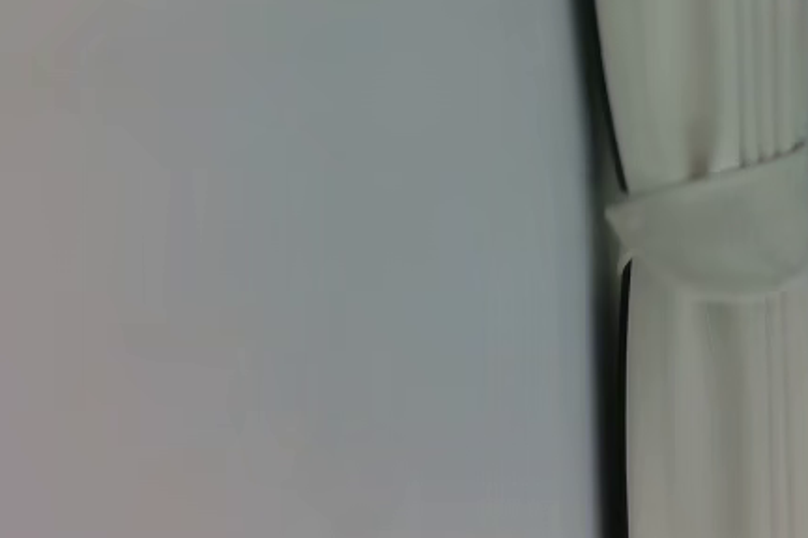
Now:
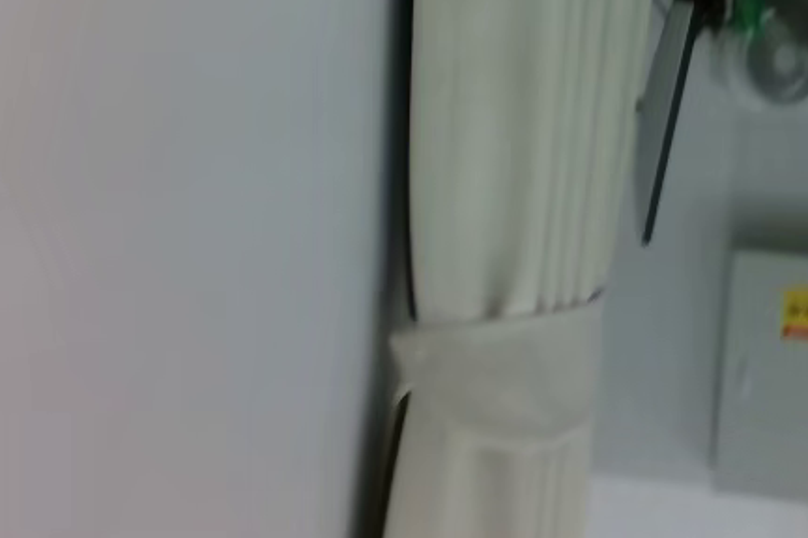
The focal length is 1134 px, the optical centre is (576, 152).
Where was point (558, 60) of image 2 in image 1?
out of view
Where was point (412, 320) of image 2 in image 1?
[623, 193]
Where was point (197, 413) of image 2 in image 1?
[437, 264]
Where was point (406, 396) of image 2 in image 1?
[628, 265]
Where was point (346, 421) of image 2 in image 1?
[573, 287]
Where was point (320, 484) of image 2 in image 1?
[558, 344]
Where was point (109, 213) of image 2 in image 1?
[334, 71]
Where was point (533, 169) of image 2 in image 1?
[720, 25]
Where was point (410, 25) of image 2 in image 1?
out of view
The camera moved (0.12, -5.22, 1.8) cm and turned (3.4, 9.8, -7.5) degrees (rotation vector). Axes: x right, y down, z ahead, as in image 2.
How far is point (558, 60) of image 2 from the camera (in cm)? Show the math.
Same point in image 1: out of view, so can't triangulate
Depth ≈ 85.5 cm
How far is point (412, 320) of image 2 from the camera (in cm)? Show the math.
Same point in image 1: (623, 193)
Lens distortion: small
With the camera's turn undone = (623, 193) rotated by (-3.4, -9.8, 7.5) degrees = (418, 254)
Parallax in y = 254 − 320 = -66 px
Pixels from centre = 254 − 152 = 102 px
Depth = (focal length × move down − pixels from centre × move ahead) / parallax = (1134 × (-5.22) − 102 × 1.8) / (-66) = (-5919.48 − 183.6) / (-66) = -6103.08 / (-66) = 92.5 cm
